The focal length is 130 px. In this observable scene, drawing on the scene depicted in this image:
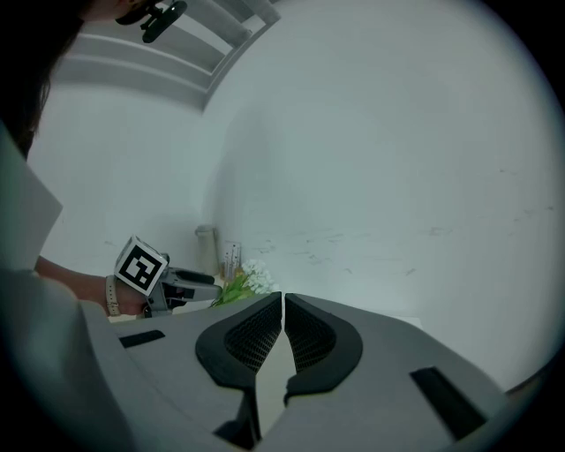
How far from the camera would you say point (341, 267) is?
26.5 cm

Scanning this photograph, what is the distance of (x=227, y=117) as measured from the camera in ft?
1.38

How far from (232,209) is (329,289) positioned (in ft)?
1.23

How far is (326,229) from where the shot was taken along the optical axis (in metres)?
0.28

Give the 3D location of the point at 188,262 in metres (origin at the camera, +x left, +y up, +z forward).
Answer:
(0.422, -0.165, 0.508)

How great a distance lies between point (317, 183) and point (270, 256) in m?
0.23

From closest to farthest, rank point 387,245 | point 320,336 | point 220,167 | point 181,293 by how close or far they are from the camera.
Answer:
point 320,336, point 181,293, point 387,245, point 220,167

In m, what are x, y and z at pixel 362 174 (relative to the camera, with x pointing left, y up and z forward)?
(-0.152, 0.099, 0.228)

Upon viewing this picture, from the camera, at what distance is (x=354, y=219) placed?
9.64 inches

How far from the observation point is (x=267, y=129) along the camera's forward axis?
331mm

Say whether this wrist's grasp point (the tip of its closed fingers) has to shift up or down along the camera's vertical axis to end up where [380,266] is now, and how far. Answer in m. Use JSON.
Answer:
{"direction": "down", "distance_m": 0.027}

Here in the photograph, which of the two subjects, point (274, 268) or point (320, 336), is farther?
point (274, 268)

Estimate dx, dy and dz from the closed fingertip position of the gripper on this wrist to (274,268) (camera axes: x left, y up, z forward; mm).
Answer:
(20, -68, 255)

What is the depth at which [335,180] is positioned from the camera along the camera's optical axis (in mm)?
257

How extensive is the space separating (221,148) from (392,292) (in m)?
0.68

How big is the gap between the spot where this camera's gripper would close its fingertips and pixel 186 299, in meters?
0.21

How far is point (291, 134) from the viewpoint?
29.6cm

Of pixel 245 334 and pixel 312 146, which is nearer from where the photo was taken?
pixel 245 334

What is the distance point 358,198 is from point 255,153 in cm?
30.6

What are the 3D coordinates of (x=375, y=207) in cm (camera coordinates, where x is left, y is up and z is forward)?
(-17.3, 3.5, 22.2)

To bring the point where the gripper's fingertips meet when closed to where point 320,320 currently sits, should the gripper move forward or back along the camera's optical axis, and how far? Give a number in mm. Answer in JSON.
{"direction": "back", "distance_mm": 42}

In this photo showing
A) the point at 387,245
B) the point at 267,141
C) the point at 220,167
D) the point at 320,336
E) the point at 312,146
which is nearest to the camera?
the point at 320,336

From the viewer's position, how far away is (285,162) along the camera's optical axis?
314 mm

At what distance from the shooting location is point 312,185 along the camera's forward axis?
0.28 meters

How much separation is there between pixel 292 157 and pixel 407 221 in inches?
11.01

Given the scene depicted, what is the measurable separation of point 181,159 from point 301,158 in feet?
1.82

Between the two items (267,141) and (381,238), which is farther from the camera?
(267,141)
